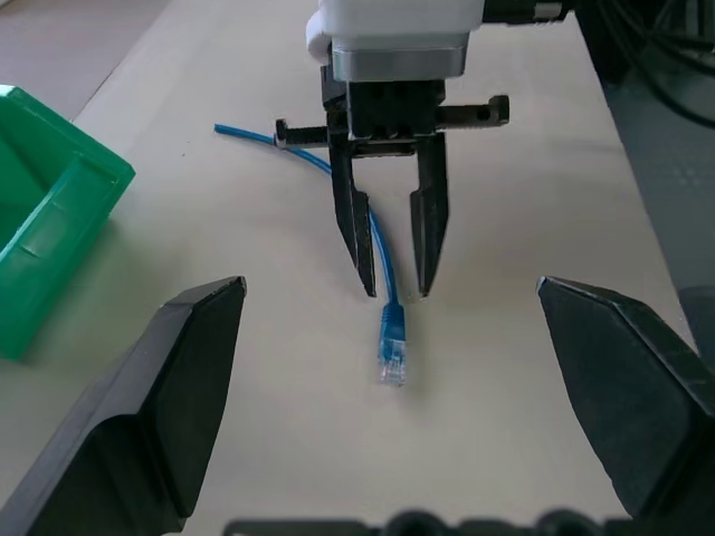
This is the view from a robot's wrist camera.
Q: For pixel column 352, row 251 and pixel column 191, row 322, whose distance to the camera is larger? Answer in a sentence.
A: Pixel column 352, row 251, it's more distant.
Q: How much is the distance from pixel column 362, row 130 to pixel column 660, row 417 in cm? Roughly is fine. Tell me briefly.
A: ~15 centimetres
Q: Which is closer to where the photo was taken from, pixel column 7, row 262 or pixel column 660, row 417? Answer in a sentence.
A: Pretty sure it's pixel column 660, row 417.
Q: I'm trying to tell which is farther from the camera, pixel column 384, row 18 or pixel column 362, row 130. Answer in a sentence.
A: Pixel column 362, row 130 is further away.
